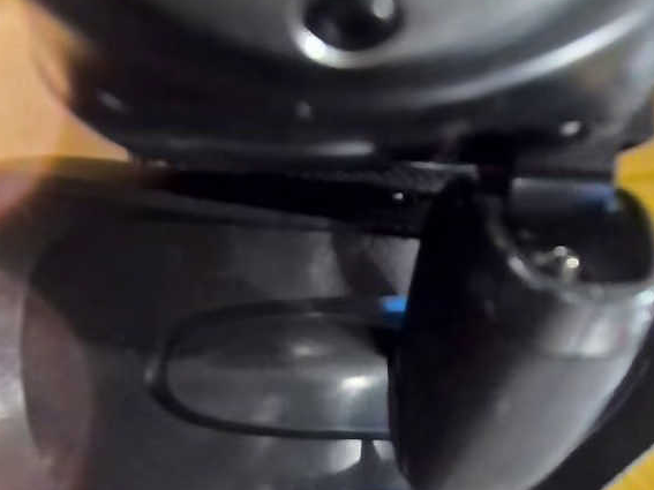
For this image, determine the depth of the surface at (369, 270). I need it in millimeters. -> approximately 95 mm
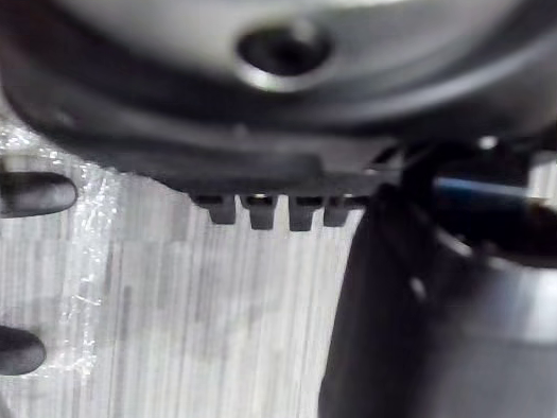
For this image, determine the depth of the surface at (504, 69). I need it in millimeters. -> approximately 43 mm
